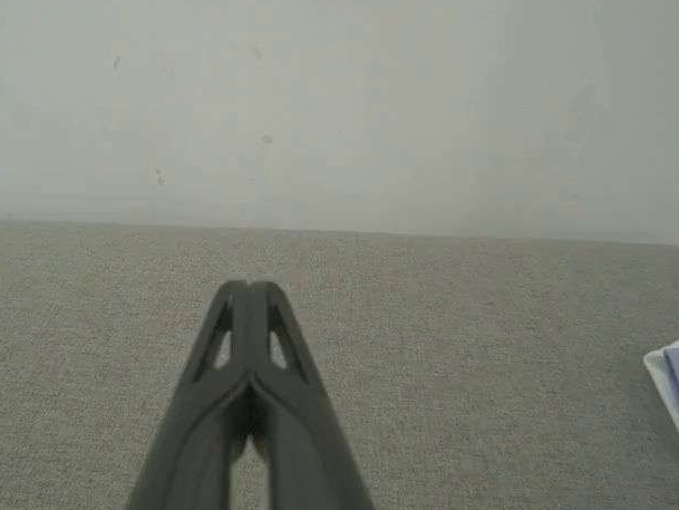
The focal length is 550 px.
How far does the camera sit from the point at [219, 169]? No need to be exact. 23 in.
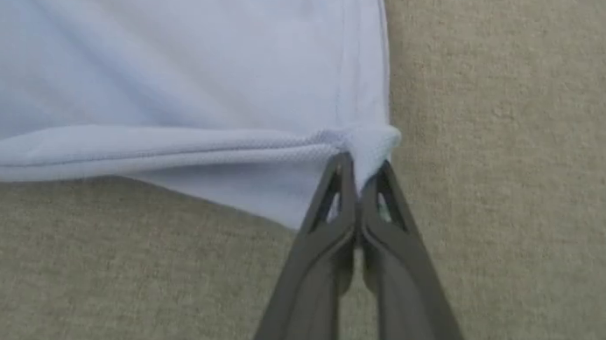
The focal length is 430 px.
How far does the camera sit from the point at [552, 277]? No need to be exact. 6 in.
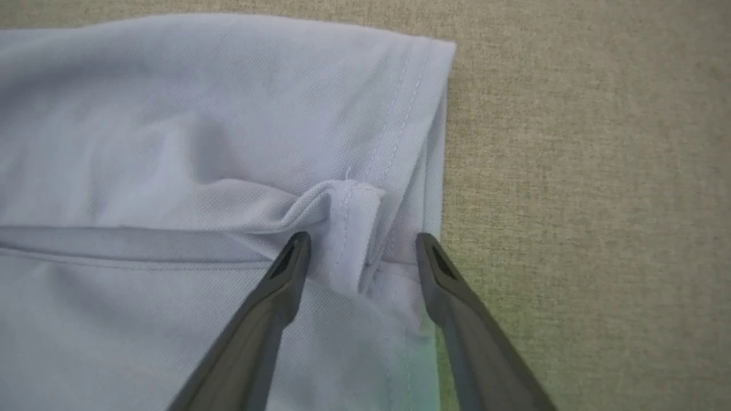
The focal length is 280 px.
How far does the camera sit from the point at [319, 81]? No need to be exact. 4 in.
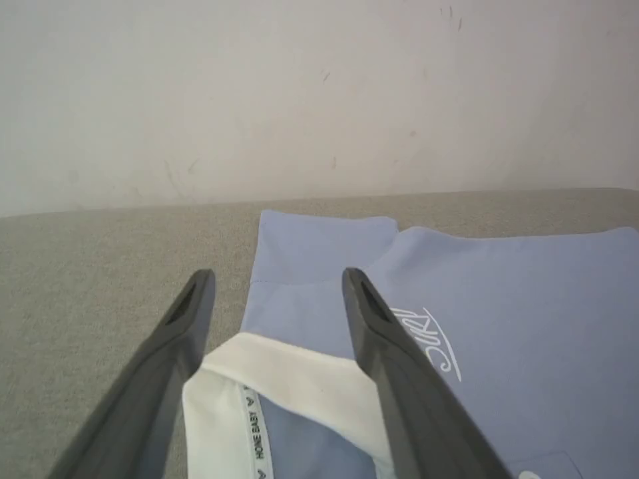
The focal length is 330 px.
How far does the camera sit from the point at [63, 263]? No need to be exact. 12 in.
